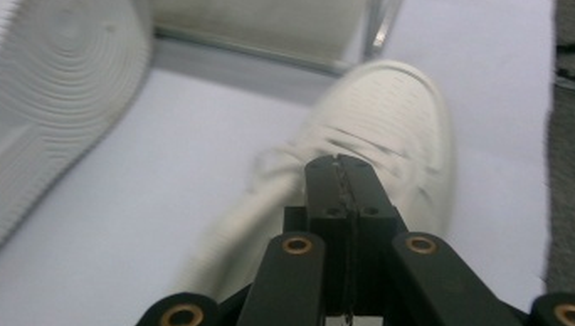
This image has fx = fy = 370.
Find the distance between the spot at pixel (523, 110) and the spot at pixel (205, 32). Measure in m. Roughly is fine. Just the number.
0.28
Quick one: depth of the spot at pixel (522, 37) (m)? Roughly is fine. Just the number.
0.32
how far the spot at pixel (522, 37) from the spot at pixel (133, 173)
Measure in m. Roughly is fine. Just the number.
0.35
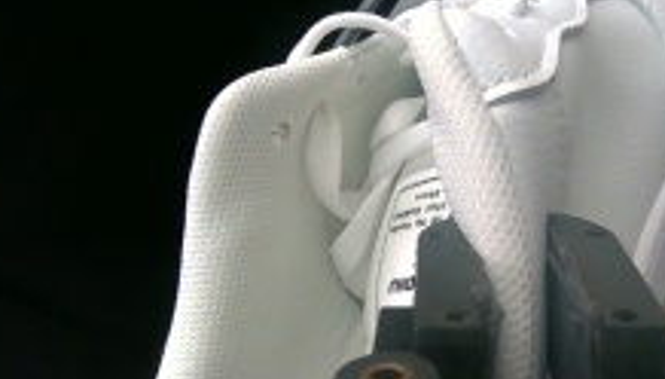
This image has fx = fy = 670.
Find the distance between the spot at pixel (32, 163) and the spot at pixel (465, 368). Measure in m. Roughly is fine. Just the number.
1.20
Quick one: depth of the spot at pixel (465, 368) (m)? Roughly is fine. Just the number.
0.08
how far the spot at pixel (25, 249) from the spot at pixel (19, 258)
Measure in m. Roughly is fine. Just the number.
0.02
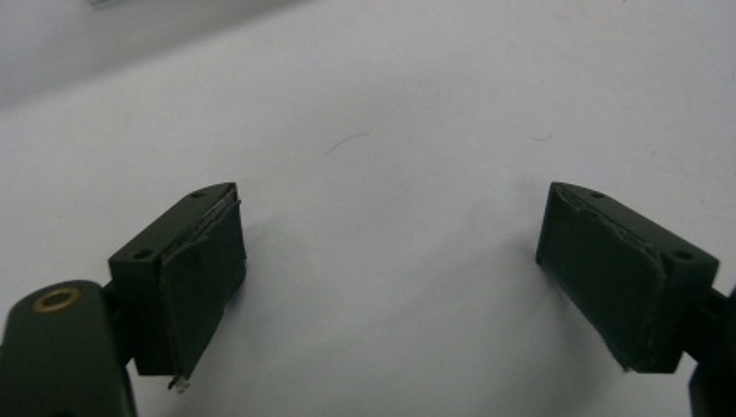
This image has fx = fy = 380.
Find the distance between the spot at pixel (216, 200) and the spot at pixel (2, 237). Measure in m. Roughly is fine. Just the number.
0.08
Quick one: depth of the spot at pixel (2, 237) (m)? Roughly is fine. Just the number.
0.11
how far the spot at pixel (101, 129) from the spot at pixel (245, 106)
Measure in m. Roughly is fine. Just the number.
0.05
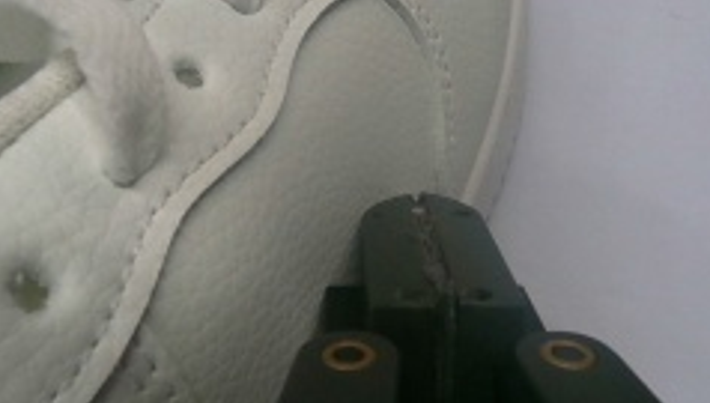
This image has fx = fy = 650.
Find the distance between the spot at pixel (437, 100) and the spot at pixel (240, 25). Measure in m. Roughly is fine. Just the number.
0.05
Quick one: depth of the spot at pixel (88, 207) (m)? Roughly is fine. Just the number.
0.08
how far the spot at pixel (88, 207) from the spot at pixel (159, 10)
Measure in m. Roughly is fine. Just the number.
0.03
